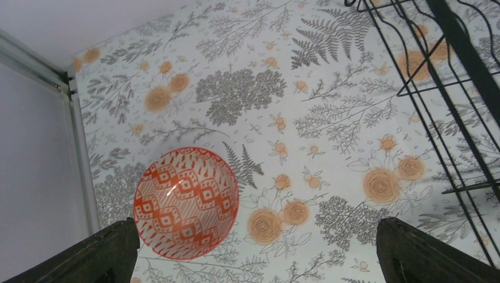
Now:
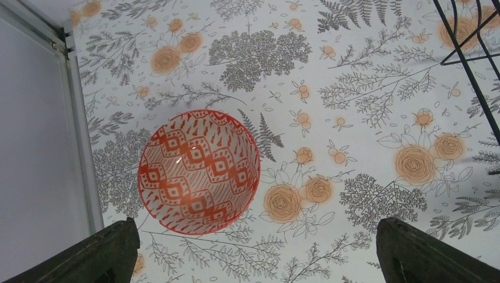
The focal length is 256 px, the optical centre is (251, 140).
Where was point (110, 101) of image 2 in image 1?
[109, 138]
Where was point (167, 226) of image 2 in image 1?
[159, 252]
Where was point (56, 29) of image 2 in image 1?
[60, 73]
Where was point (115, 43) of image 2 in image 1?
[113, 86]
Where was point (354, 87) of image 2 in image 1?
[325, 117]
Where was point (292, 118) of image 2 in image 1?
[270, 148]
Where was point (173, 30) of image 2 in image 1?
[164, 72]
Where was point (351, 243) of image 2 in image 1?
[327, 260]
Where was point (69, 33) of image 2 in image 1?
[72, 77]
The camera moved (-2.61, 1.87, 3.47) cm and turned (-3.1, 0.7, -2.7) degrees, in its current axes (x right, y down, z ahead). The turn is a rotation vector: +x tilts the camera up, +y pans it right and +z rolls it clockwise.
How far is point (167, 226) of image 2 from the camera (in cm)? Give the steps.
Match in image 1: (159, 252)
Lens distortion: small
Corrected for the turn = (159, 252) rotated by (3.1, -0.7, 2.7) degrees = (153, 232)
Shift in x = 153 - 167 = -14 px
Pixels from centre = 153 - 251 = -98 px
Depth = (focal length * move right - pixels from centre * move ahead) / shift = (256 * (-2.61) - (-98) * 3.47) / (-14) = (-668.16 - (-340.06)) / (-14) = -328.1 / (-14) = 23.4 cm
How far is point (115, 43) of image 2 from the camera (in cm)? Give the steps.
Match in image 1: (113, 86)
Lens distortion: small
Corrected for the turn = (113, 86) rotated by (3.1, -0.7, 2.7) degrees = (110, 64)
Shift in y = 64 - 43 = 21 px
Pixels from centre = 64 - 140 = -76 px
Depth = (focal length * move down - pixels from centre * move ahead) / shift = (256 * 1.87 - (-76) * 3.47) / 21 = (478.72 - (-263.72)) / 21 = 742.44 / 21 = 35.4 cm
